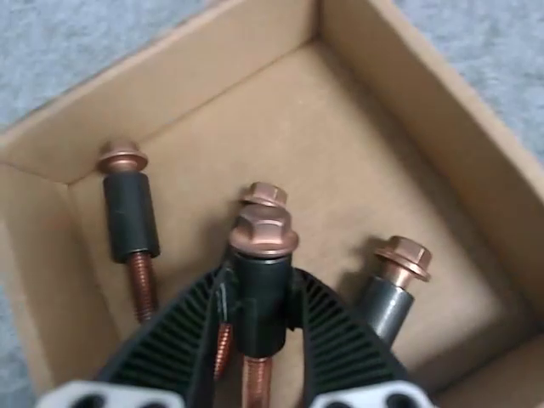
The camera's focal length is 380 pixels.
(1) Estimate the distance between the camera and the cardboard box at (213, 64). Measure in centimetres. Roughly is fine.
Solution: 16 cm
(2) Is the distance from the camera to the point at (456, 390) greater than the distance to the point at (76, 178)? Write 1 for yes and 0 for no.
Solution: 0
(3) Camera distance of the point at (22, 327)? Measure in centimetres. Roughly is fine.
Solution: 12 cm
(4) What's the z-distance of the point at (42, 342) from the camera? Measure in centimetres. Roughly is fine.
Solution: 12 cm
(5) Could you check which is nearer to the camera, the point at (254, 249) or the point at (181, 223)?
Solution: the point at (254, 249)
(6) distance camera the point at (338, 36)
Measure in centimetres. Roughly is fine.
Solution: 17 cm
